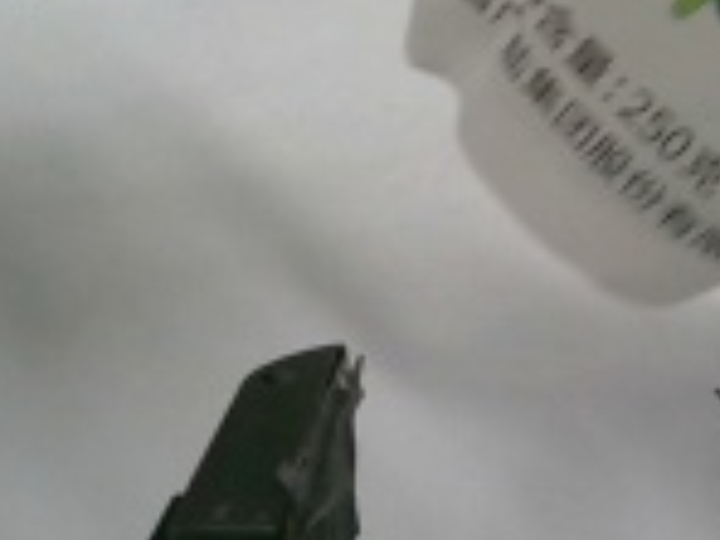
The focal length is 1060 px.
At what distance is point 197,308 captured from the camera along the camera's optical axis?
231mm

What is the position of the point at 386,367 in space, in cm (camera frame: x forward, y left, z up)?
(20.2, -0.6, -1.9)

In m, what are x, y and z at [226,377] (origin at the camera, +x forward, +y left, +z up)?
(0.211, 0.026, -0.021)

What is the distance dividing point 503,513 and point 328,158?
0.118 m

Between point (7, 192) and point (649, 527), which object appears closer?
point (649, 527)

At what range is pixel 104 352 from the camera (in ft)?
0.747

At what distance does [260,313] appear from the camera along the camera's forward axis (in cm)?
22.3

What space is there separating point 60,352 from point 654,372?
0.126 metres

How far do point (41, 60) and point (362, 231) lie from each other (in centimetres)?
15.6

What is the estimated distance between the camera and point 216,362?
0.707 ft

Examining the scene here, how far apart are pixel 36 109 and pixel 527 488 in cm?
20.9

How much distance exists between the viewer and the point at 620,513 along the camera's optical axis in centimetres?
16.1

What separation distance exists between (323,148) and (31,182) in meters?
0.081

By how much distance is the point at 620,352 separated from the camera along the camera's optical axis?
188mm

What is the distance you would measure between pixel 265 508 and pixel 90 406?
0.146 metres

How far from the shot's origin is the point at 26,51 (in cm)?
35.3

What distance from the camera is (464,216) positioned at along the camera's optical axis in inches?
9.04

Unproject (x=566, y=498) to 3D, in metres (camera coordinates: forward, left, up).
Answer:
(0.166, -0.034, -0.037)

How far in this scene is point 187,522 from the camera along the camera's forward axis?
0.248 ft
